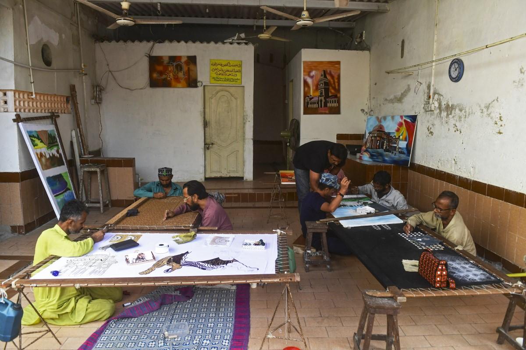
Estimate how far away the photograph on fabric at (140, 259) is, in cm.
309.2
